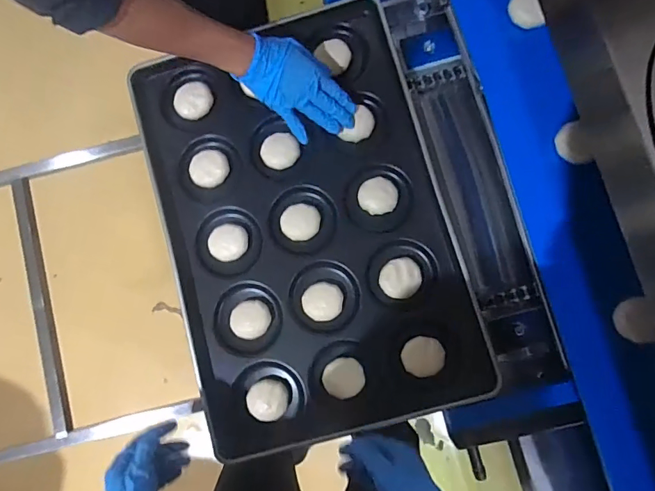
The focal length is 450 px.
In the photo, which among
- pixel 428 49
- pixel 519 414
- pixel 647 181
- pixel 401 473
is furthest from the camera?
pixel 428 49

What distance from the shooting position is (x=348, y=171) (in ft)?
2.177

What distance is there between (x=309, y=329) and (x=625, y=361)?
0.398 metres

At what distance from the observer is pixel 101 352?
4.153ft

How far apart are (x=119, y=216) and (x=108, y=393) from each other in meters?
0.503

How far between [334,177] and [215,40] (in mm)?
244

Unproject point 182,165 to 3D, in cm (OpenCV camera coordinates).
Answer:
(-22.0, -12.2, 67.3)

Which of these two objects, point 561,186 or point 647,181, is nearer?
point 647,181

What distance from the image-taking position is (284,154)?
66.7 cm

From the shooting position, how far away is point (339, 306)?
64.1 cm

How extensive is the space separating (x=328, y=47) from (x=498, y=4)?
0.239 metres

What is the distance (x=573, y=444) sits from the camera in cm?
60.6

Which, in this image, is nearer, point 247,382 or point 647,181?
point 647,181

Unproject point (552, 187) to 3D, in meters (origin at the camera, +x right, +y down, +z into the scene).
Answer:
(0.289, -0.075, 0.591)

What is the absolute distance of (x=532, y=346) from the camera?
655 mm

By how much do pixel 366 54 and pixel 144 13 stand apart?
33.9 cm

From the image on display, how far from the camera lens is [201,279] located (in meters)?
0.670

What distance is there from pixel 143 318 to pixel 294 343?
85.0cm

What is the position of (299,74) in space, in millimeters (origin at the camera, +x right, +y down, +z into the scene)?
(-38, -228, 596)

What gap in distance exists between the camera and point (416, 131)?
642mm

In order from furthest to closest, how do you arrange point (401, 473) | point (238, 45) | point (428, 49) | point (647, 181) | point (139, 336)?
point (139, 336), point (428, 49), point (238, 45), point (401, 473), point (647, 181)

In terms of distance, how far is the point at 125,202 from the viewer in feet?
4.131

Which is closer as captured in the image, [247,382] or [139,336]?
[247,382]
